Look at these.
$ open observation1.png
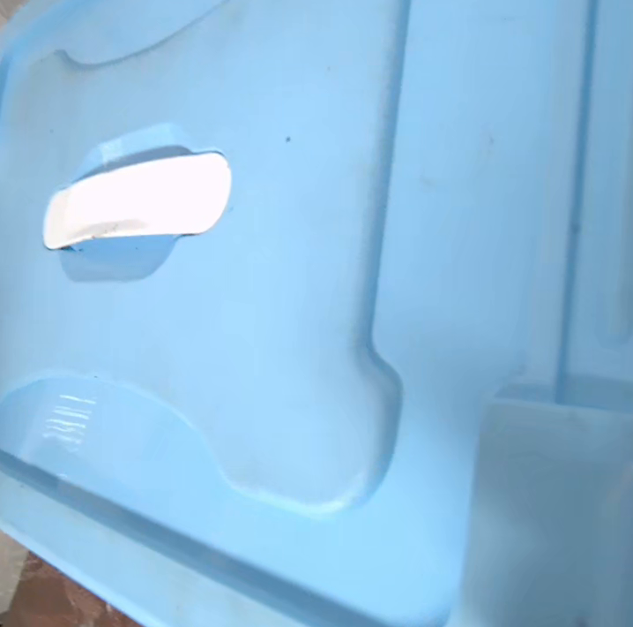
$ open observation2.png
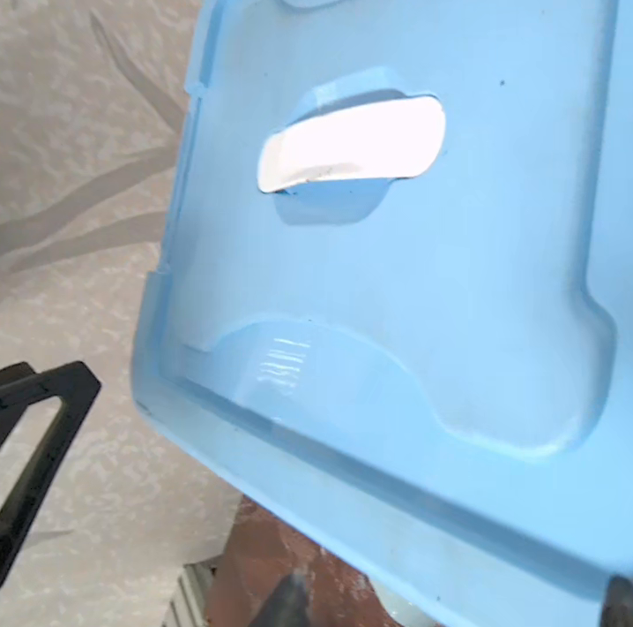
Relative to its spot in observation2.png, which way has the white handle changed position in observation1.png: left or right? left
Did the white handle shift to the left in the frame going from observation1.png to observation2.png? no
